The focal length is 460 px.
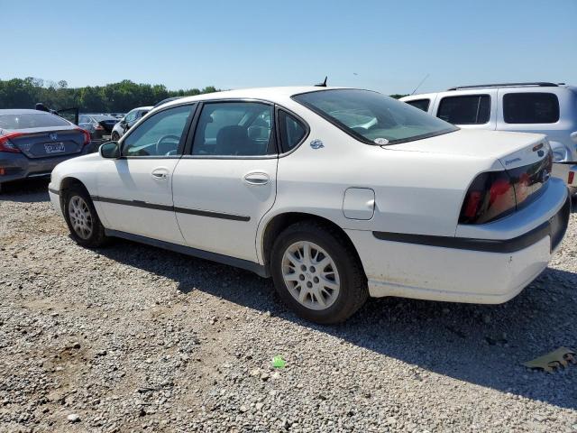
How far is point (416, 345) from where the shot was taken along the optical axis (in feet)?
9.48

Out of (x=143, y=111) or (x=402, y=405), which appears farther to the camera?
(x=143, y=111)

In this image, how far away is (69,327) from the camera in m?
3.30

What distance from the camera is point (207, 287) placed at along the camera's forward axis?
3881 millimetres

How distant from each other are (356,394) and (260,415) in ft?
1.72

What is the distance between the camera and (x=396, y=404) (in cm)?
236

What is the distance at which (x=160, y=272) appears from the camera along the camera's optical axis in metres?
4.25

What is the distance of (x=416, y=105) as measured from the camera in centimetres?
727

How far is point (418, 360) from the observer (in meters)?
2.73

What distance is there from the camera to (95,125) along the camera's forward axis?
17.2m

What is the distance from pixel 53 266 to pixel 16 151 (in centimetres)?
421

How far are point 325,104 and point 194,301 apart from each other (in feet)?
5.99

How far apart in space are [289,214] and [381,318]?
0.98m

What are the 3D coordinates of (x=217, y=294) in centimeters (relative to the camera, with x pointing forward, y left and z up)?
(374, 58, -64)

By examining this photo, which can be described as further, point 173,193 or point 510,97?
point 510,97

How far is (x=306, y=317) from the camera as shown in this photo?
3193 millimetres

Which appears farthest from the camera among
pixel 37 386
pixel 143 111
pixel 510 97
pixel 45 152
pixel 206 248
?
pixel 143 111

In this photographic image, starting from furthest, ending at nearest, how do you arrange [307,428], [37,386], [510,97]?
1. [510,97]
2. [37,386]
3. [307,428]

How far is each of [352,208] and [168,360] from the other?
4.84 ft

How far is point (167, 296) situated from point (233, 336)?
923mm

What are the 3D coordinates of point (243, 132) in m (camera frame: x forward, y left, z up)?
(3.43, 0.33, 0.63)

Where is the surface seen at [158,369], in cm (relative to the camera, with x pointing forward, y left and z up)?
(276, 78, -92)

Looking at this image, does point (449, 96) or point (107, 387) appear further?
point (449, 96)
